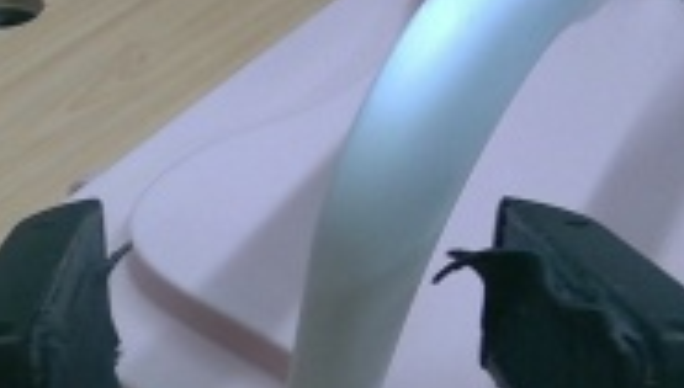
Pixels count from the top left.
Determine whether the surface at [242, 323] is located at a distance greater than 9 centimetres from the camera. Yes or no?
Yes

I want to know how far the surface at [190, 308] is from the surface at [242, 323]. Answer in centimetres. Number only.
1.1

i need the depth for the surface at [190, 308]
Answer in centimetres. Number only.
14.7

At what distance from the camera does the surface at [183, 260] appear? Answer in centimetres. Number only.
15.2

